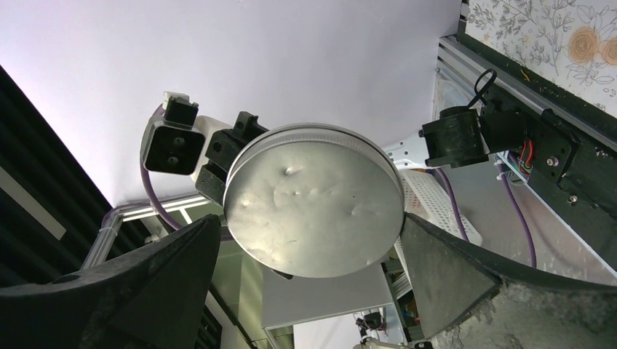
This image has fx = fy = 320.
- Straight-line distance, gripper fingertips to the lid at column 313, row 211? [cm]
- 1.3 cm
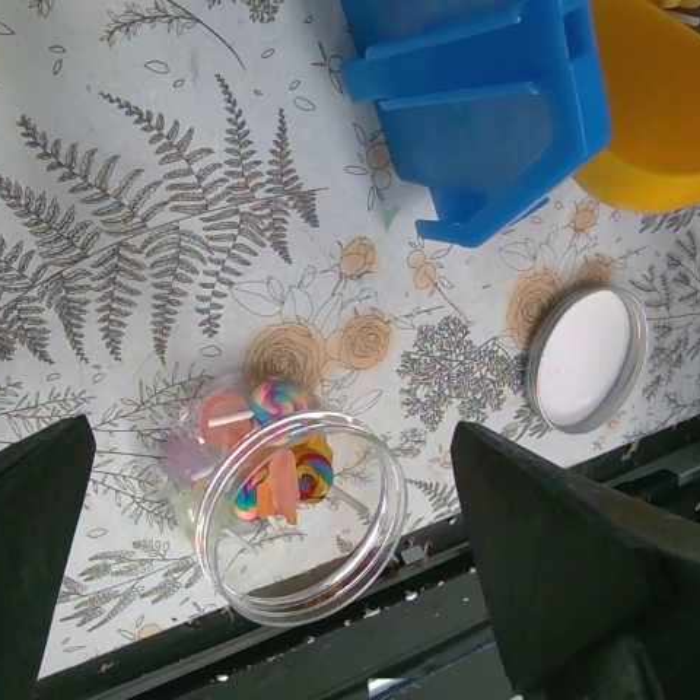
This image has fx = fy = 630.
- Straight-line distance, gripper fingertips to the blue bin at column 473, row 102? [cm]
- 12.7 cm
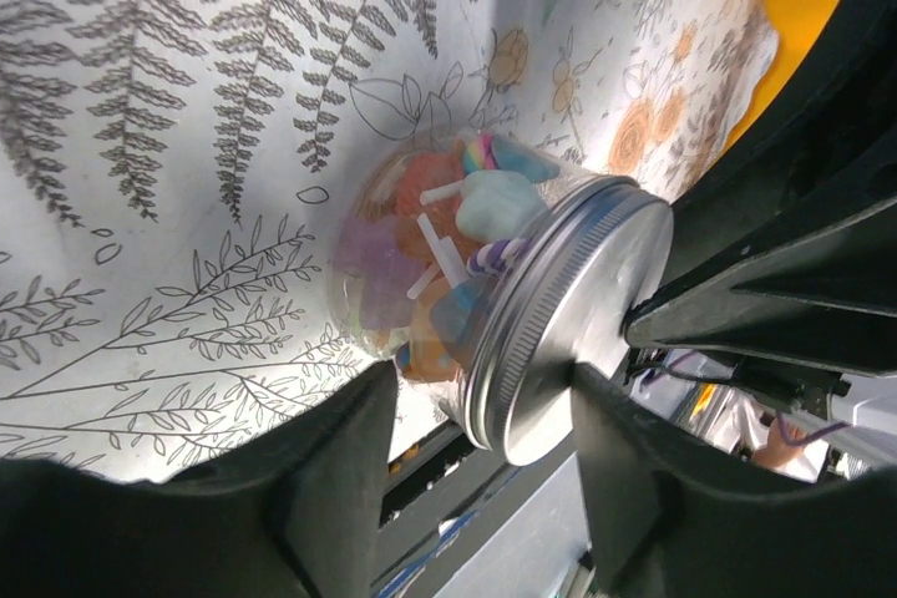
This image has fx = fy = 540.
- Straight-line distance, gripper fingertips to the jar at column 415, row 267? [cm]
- 3.7 cm
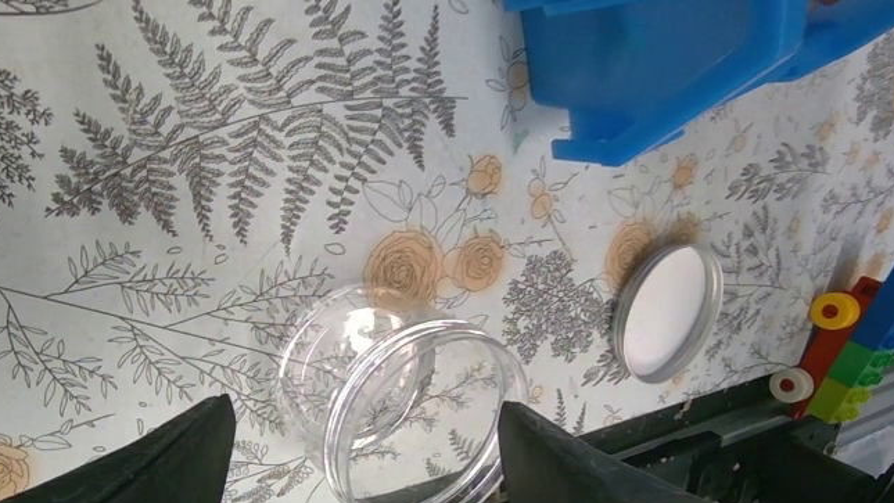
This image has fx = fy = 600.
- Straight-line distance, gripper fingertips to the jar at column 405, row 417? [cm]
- 14.1 cm
